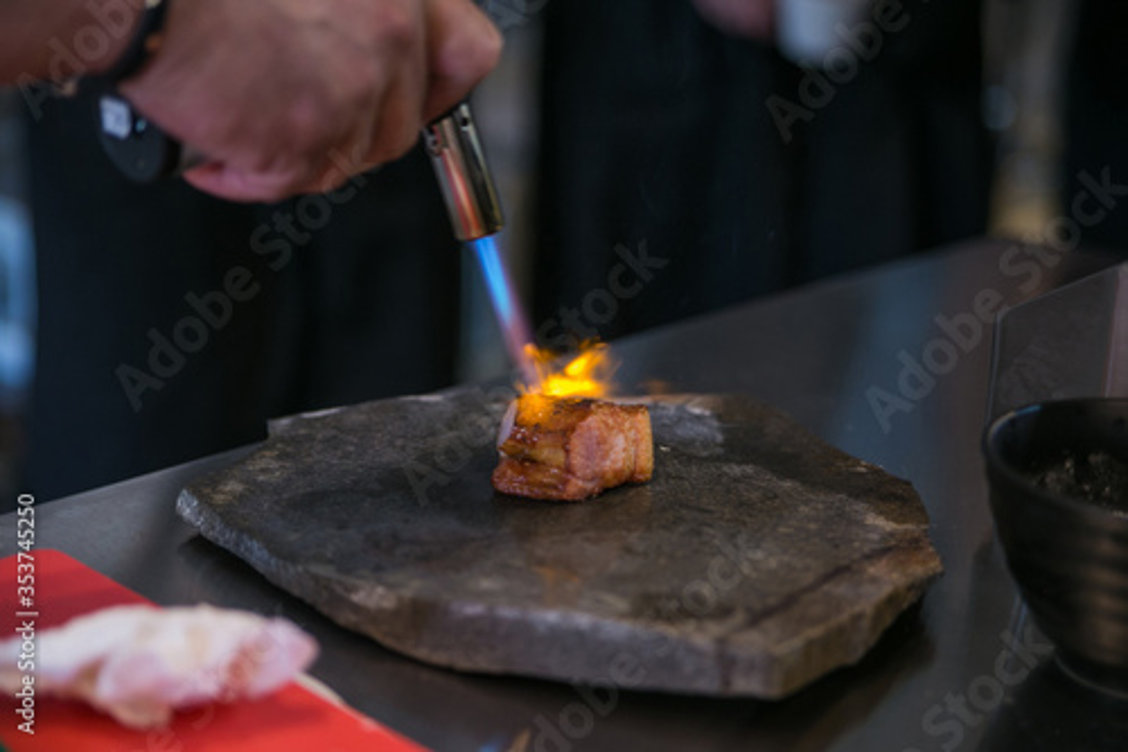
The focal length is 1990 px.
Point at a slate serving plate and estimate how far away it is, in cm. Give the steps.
Location: (578, 572)
Endpoints: (179, 511), (937, 572)
Size in pixels = √((937 - 179)² + (572 - 511)²) = 760 px
Actual size ≈ 30.7 cm
Distance from the camera = focal length · actual size / size in pixels = 1990 · 30.7 / 760 = 80.4 cm
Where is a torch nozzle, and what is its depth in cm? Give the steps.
Location: (463, 175)
Endpoints: (447, 116), (481, 235)
Size in pixels = √((481 - 447)² + (235 - 116)²) = 124 px
Actual size ≈ 5.5 cm
Distance from the camera = focal length · actual size / size in pixels = 1990 · 5.5 / 124 = 88.3 cm
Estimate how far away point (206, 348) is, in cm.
132.4
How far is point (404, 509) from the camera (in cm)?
83.9
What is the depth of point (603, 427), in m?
0.852
